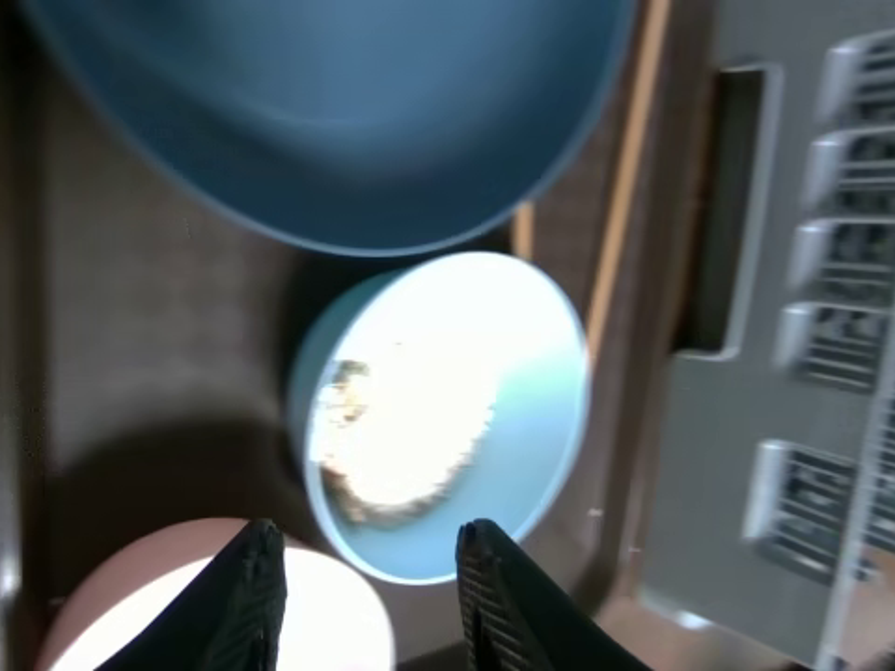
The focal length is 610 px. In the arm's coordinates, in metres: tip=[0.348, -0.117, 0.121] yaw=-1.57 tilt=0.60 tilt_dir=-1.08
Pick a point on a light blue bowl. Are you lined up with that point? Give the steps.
Light blue bowl: pixel (480, 291)
Spot straight below the gripper: (165, 372)
Offset right in the image: about 0.111 m
Offset up in the image: about 0.025 m
Image right, in the arm's axes = (cos(yaw), sin(yaw)) = (cos(-1.57), sin(-1.57)) = (0.001, -1.000)
Image up, in the arm's axes = (-sin(yaw), cos(yaw)) = (1.000, 0.001)
Move = offset right * image right + offset up * image up = 0.111 * (0.001, -1.000) + 0.025 * (1.000, 0.001) = (0.025, -0.111) m
Target = tip + move = (0.348, -0.117) + (0.025, -0.111) = (0.373, -0.228) m
Distance to move = sqrt(0.025^2 + (-0.111)^2) = 0.114 m
Lined up (within 0.02 m)? 0.114 >= 0.02, so no
